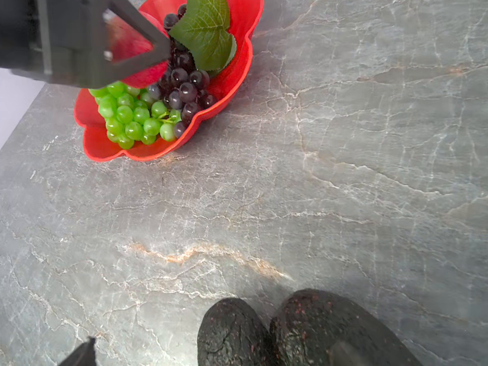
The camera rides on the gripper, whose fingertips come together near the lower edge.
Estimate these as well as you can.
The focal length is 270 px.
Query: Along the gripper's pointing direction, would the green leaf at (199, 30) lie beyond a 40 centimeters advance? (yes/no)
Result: No
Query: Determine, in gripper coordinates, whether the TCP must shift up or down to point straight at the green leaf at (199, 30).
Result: Up
